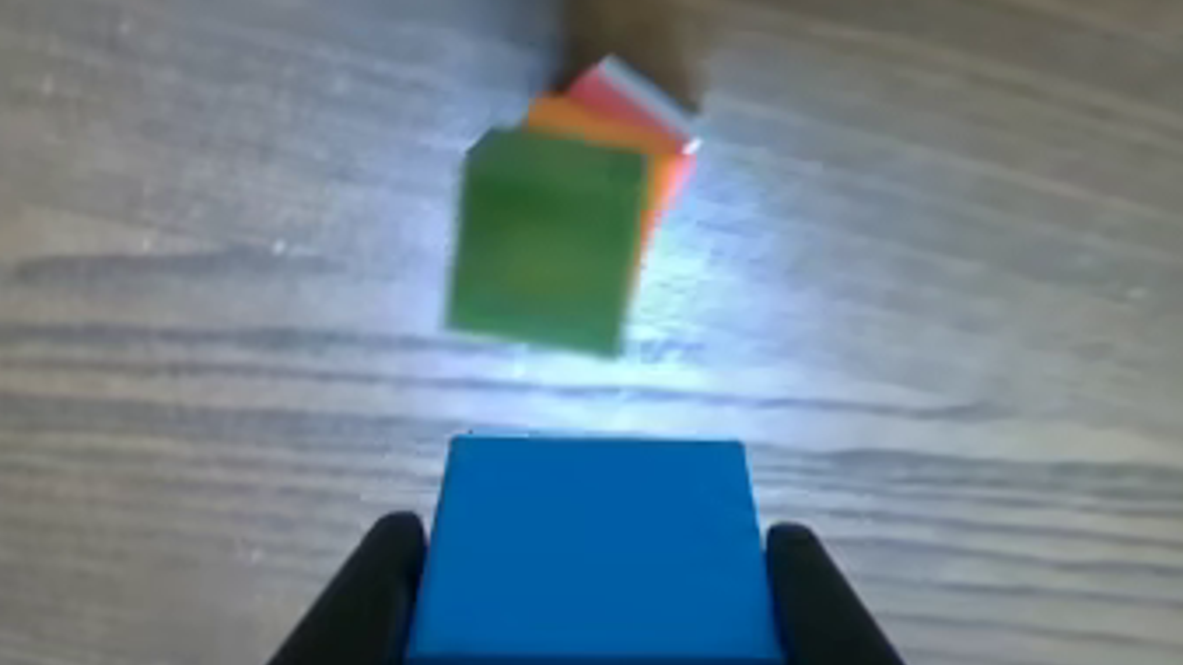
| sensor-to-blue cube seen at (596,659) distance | 8 centimetres. |
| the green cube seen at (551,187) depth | 16 centimetres. |
